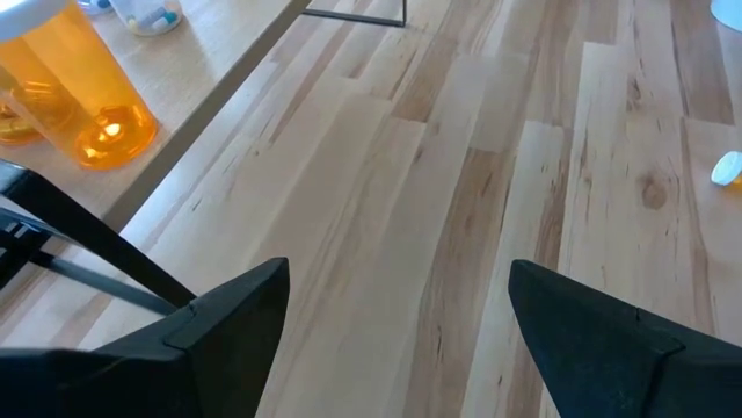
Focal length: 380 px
left/right shift for the white cap seen at (722, 168) (inches; count left as positive) ... -10.7
viewer distance to the white cap seen at (722, 168) (inches) ... 11.8
